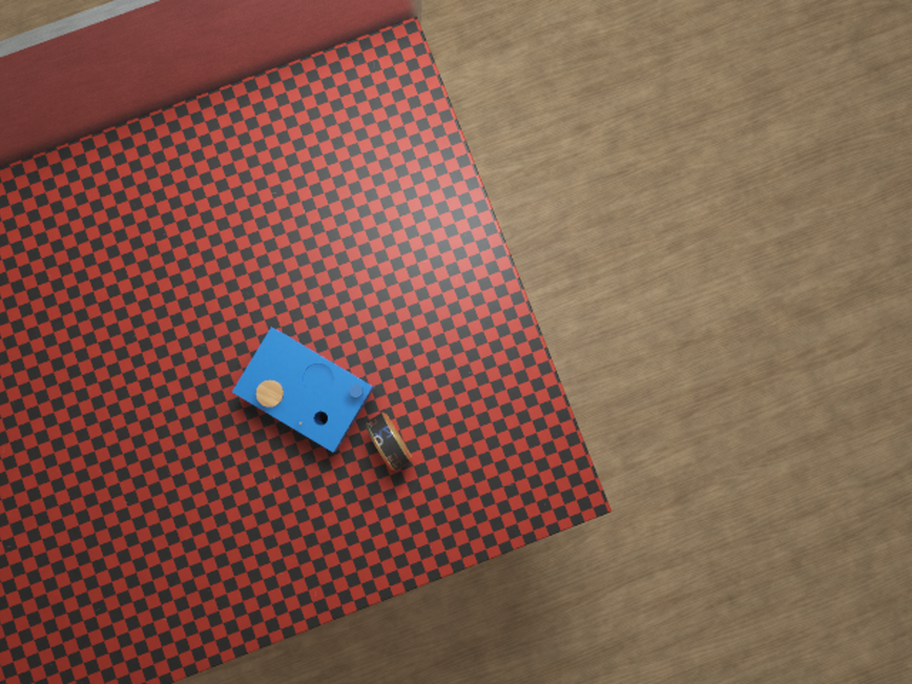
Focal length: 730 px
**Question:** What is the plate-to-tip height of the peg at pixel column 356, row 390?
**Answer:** Around 16 millimeters.

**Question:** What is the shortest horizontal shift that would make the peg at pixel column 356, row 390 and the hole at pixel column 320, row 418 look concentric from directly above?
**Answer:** Around 66 millimeters.

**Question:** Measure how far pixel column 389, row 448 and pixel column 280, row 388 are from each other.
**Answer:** Around 181 millimeters.

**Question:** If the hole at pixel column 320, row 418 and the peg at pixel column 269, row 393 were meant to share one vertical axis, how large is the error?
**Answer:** Around 82 millimeters.

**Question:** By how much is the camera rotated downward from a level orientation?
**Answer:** Around 84 deg.

